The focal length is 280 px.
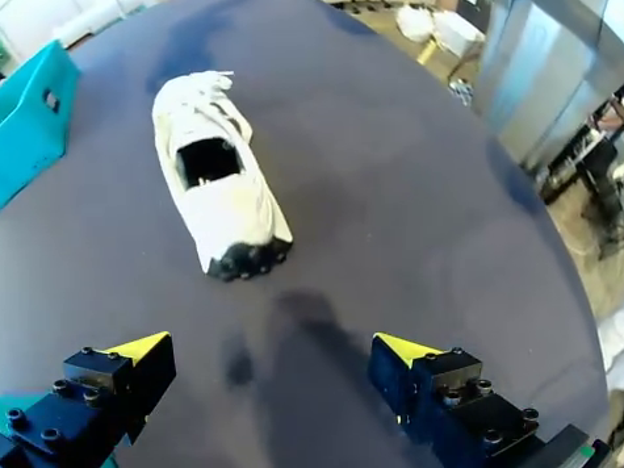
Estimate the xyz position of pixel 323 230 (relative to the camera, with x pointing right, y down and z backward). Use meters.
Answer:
(0.012, -0.003, -0.281)

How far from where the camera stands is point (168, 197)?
11.59 inches

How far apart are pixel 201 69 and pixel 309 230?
359mm

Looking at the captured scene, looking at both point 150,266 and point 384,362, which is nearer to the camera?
point 384,362

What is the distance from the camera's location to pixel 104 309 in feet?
0.79

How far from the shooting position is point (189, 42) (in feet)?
1.45

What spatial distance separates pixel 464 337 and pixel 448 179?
0.18 metres

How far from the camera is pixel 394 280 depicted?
10.29 inches

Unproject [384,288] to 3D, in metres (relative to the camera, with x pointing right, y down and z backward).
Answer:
(0.070, 0.052, -0.259)

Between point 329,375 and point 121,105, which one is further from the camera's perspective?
point 121,105

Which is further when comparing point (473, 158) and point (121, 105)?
point (121, 105)

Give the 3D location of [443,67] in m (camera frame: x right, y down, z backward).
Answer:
(1.026, -1.214, -1.636)

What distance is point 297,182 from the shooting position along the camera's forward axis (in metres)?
0.30

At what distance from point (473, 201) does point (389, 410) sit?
249 millimetres

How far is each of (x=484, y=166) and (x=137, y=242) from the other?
450 millimetres

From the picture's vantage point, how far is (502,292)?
0.838 ft

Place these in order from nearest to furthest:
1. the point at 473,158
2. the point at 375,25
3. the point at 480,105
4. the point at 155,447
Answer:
the point at 155,447, the point at 473,158, the point at 480,105, the point at 375,25

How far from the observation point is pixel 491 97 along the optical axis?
0.55m

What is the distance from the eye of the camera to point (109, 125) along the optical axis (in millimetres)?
351

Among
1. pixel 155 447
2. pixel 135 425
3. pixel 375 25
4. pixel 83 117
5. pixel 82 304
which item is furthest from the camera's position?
pixel 375 25

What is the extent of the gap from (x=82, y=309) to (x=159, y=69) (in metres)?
0.45

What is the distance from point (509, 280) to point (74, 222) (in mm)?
563

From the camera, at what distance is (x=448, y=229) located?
28.4cm
